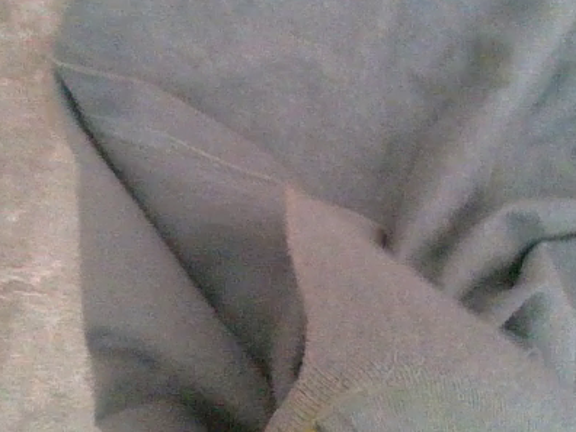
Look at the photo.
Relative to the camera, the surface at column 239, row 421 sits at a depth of 17.9 cm.
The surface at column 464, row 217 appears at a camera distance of 21.4 cm.
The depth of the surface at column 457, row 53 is 22.9 cm.
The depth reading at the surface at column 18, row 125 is 20.7 cm.
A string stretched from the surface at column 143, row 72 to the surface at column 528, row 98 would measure 14.6 cm.
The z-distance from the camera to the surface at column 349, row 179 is 21.9 cm.
